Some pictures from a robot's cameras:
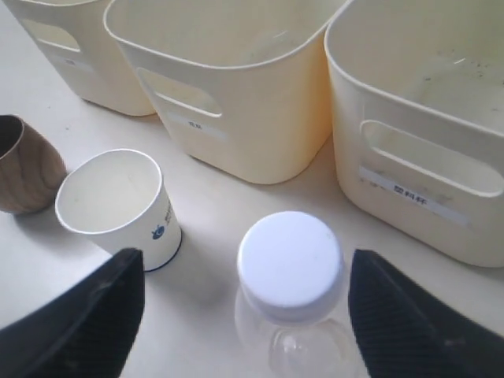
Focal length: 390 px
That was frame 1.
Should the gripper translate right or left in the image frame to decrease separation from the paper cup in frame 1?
left
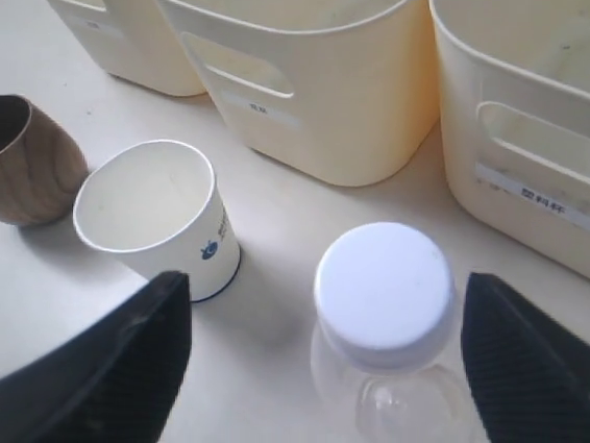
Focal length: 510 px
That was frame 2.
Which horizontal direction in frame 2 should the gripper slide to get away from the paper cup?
right
